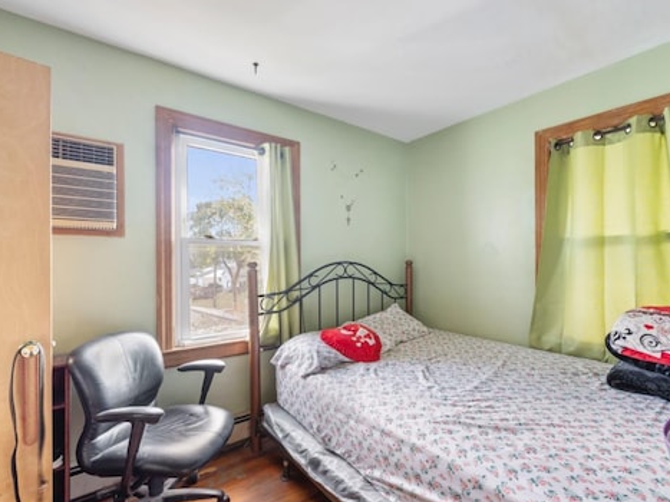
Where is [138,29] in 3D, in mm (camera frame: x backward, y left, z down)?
(-1949, 1039, -1180)

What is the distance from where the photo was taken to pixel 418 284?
3321mm

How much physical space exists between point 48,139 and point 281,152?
1.39 meters

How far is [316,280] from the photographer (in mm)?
2813

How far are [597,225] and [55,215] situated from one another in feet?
10.4

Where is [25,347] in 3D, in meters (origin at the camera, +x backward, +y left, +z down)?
(-1.38, 1.21, 0.39)

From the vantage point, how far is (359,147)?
3.14 metres

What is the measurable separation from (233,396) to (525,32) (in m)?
2.89

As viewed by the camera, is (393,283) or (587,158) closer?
(587,158)

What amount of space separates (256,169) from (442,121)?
1684mm

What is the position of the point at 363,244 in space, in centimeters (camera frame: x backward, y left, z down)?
(-312, -29, -5)

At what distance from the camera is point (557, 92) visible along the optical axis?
7.68 feet

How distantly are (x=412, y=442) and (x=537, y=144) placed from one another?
7.56 ft

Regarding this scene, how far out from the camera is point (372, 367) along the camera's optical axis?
6.56 ft

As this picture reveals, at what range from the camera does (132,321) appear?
2.06 meters

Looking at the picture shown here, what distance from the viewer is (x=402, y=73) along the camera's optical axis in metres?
2.27

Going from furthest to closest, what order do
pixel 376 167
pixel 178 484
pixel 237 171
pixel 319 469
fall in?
1. pixel 376 167
2. pixel 237 171
3. pixel 178 484
4. pixel 319 469

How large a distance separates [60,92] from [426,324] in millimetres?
3138

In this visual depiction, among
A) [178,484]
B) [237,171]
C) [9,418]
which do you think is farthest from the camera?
[237,171]

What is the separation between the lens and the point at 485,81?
2.31 m

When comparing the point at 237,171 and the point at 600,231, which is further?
the point at 237,171

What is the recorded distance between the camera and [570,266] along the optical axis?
7.19 ft

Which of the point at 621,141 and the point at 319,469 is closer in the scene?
the point at 319,469
